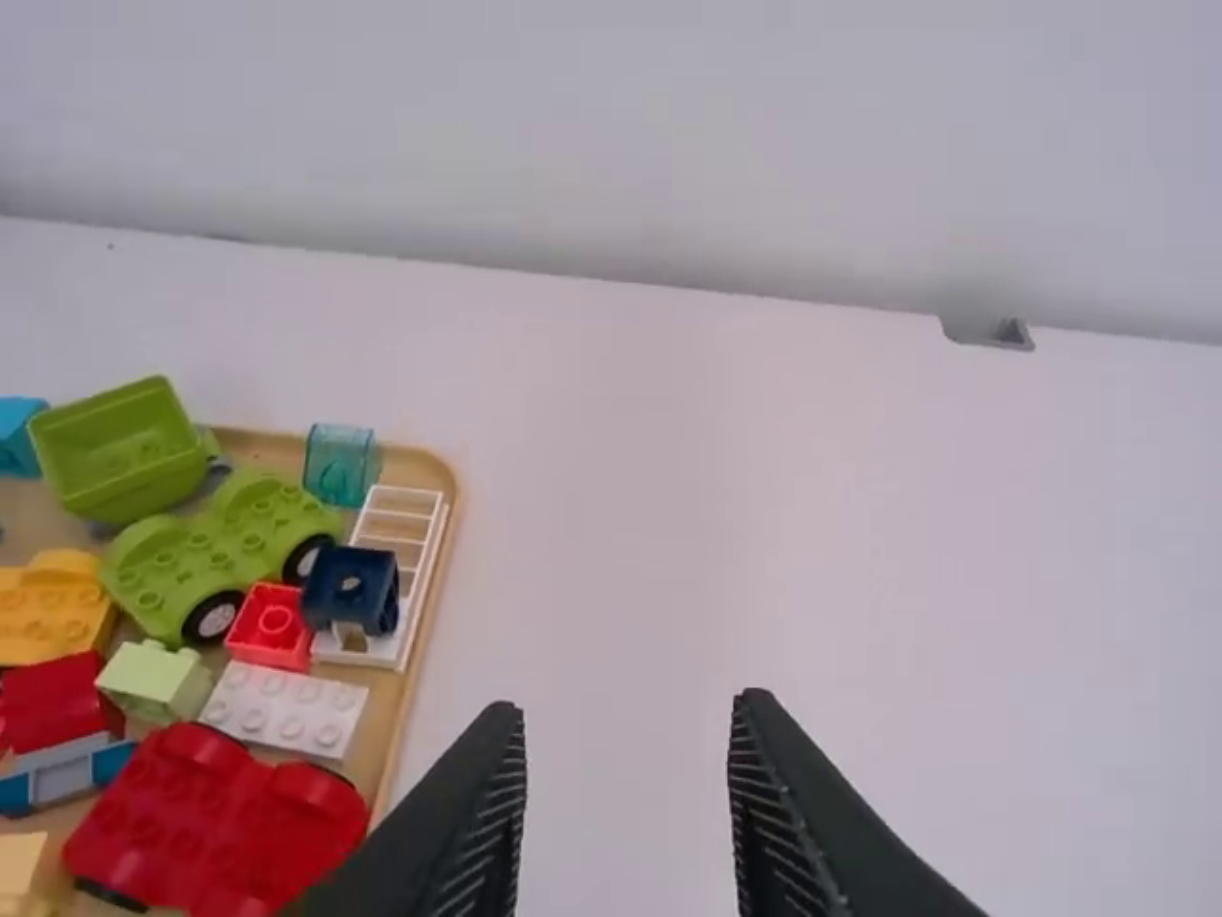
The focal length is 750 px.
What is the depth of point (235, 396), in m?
0.444
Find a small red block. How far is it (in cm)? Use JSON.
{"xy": [270, 623], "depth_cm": 32.2}
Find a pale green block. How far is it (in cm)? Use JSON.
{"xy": [159, 677], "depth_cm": 29.5}
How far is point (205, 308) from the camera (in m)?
0.496
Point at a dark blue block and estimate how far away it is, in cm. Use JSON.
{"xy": [354, 591], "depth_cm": 30.7}
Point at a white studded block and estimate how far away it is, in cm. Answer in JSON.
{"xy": [289, 709], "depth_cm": 31.1}
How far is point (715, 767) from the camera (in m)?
0.325
